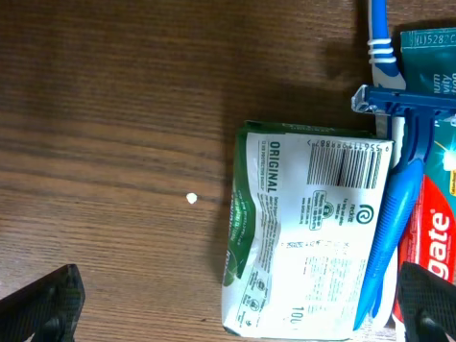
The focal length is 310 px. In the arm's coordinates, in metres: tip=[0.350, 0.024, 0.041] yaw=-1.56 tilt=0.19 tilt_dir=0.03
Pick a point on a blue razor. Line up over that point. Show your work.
Blue razor: at (423, 108)
Spot straight below the gripper: (233, 232)
Gap right in the image ≈ 0.067 m
Gap up in the image ≈ 0.051 m
Image right, in the arm's axes = (cos(yaw), sin(yaw)) = (cos(-1.56), sin(-1.56)) = (0.011, -1.000)
Image up, in the arm's axes = (-sin(yaw), cos(yaw)) = (1.000, 0.011)
Move = gap right * image right + gap up * image up = 0.067 * (0.011, -1.000) + 0.051 * (1.000, 0.011) = (0.052, -0.066) m
Target = tip + move = (0.350, 0.024) + (0.052, -0.066) = (0.402, -0.042) m
Distance to move = sqrt(0.052^2 + (-0.066)^2) = 0.084 m
Lined up before the move (within 0.02 m)? 0.084 >= 0.02, so no
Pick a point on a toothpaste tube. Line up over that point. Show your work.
Toothpaste tube: at (447, 54)
Spot straight below the gripper: (233, 232)
Gap right in the image ≈ 0.083 m
Gap up in the image ≈ 0.071 m
Image right, in the arm's axes = (cos(yaw), sin(yaw)) = (cos(-1.56), sin(-1.56)) = (0.011, -1.000)
Image up, in the arm's axes = (-sin(yaw), cos(yaw)) = (1.000, 0.011)
Move = gap right * image right + gap up * image up = 0.083 * (0.011, -1.000) + 0.071 * (1.000, 0.011) = (0.072, -0.082) m
Target = tip + move = (0.350, 0.024) + (0.072, -0.082) = (0.422, -0.058) m
Distance to move = sqrt(0.072^2 + (-0.082)^2) = 0.109 m
Lined up before the move (within 0.02 m)? 0.109 >= 0.02, so no
